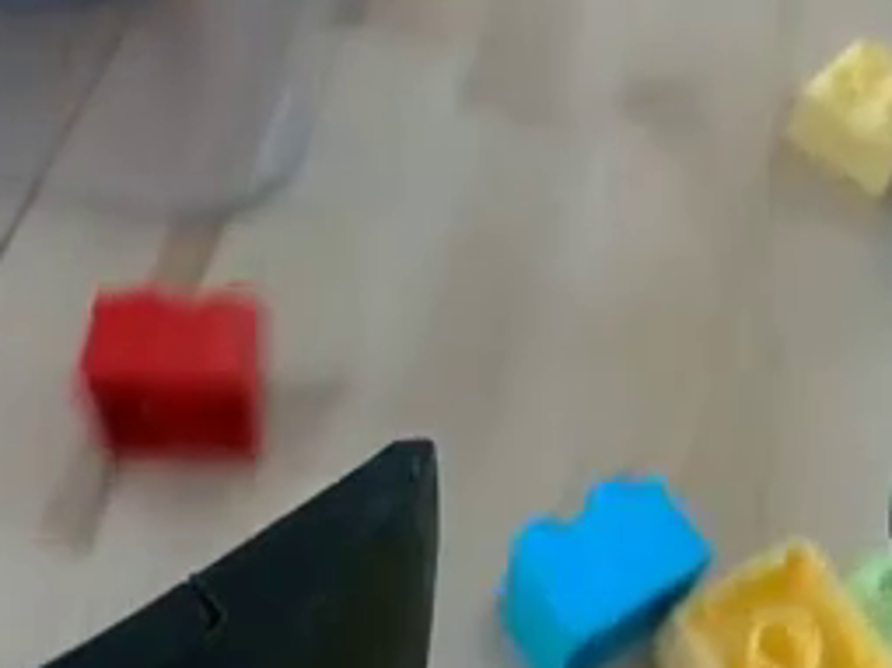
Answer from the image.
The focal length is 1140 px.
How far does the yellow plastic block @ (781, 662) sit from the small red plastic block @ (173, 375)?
12 centimetres
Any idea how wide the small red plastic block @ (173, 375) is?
3 centimetres
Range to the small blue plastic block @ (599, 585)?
20 centimetres
